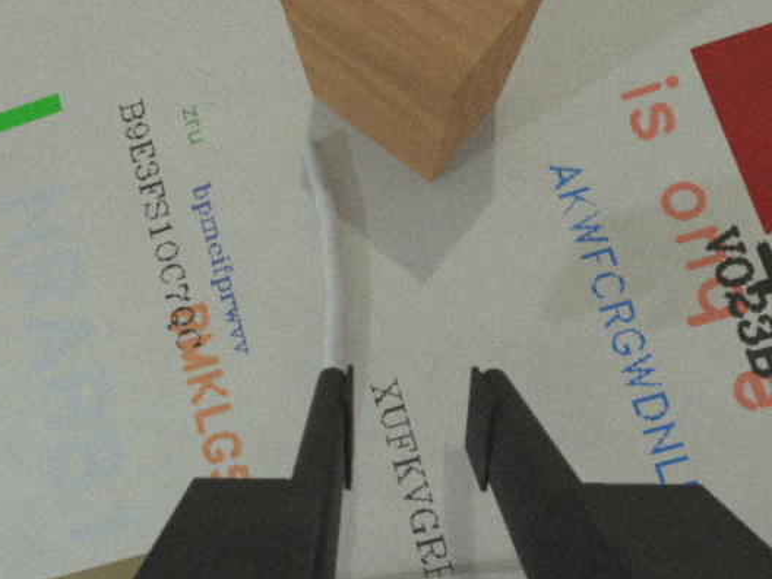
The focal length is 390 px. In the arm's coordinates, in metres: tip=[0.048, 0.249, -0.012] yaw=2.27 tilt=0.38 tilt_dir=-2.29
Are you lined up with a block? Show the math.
Block: at (407, 18)
Where the gripper would land: (406, 386)
Error right in the picture ≈ 0.000 m
Error up in the picture ≈ 0.085 m
Picture right, in the arm's axes = (cos(yaw), sin(yaw)) = (cos(2.27), sin(2.27)) = (-0.644, 0.765)
Picture up, in the arm's axes = (-sin(yaw), cos(yaw)) = (-0.765, -0.644)
Move = error right × picture right + error up × picture up = 0.000 × (-0.644, 0.765) + 0.085 × (-0.765, -0.644) = (-0.065, -0.055) m
Goal = tip + move = (0.048, 0.249) + (-0.065, -0.055) = (-0.017, 0.194) m
Length of the move = √((-0.065)² + (-0.055)²) = 0.085 m
Lined up (within 0.02 m)? 0.085 ≥ 0.02, so no
